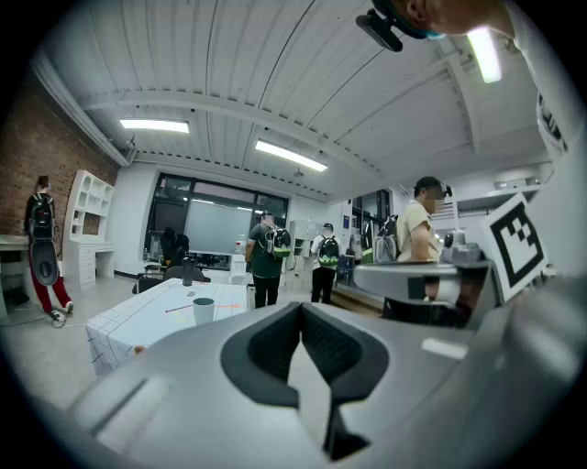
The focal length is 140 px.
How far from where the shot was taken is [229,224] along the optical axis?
3310mm

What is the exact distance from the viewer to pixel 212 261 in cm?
310.7

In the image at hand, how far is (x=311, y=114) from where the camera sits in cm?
149.6

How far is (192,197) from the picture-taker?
9.509ft

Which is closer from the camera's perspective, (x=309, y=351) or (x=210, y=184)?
(x=309, y=351)

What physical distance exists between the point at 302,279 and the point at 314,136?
2965 mm

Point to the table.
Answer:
(138,321)

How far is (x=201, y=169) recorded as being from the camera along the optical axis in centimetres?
264.2

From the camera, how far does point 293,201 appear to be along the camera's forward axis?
3.798 meters

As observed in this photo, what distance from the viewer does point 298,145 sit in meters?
2.162

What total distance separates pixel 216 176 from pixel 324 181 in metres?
2.679

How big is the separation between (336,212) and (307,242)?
174.8 centimetres

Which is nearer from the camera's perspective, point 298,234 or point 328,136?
point 328,136

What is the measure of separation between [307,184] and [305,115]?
2164 mm

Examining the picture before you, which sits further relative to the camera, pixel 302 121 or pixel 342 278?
pixel 342 278

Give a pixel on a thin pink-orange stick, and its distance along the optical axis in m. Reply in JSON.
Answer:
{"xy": [179, 309], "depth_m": 0.479}

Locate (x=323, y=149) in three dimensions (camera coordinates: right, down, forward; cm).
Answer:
(41.5, -133.0, 194.9)

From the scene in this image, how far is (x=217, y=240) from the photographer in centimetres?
315.9

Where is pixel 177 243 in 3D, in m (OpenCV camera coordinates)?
(-1.846, 0.140, 1.743)
